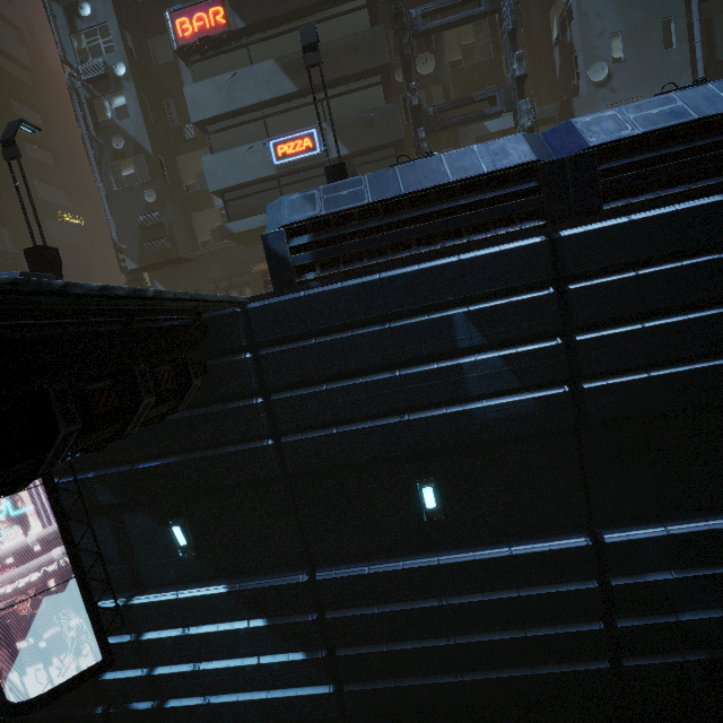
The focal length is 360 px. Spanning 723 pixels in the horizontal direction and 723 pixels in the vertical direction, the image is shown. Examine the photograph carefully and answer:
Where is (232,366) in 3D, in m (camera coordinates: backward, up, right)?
(-7.38, -0.10, -2.64)

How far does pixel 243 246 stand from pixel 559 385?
17.6m

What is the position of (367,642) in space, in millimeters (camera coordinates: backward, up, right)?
(-8180, -6352, 141)

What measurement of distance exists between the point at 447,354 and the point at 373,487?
3235 mm

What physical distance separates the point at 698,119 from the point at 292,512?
10853mm

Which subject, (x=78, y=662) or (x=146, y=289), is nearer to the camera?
(x=146, y=289)

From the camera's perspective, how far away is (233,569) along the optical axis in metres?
8.30

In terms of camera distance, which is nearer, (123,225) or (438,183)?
(438,183)

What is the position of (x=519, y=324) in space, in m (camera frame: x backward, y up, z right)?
(-6.74, 0.68, 2.94)

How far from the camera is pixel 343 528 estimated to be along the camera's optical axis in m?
7.89

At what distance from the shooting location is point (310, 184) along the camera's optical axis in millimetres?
16312

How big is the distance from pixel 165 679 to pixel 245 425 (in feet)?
22.2

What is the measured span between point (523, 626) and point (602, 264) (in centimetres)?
756

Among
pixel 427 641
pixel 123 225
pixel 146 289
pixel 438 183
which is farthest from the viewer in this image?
pixel 123 225

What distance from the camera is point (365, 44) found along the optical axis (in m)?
15.0

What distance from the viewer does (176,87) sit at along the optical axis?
18.8 meters

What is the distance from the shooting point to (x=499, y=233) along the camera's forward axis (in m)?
6.94

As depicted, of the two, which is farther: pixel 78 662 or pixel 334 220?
pixel 78 662

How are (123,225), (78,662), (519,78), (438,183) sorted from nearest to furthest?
1. (438,183)
2. (78,662)
3. (519,78)
4. (123,225)

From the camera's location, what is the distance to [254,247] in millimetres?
19594

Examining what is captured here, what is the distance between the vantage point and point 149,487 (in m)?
7.96

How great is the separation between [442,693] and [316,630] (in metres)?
3.08

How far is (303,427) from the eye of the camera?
7461mm
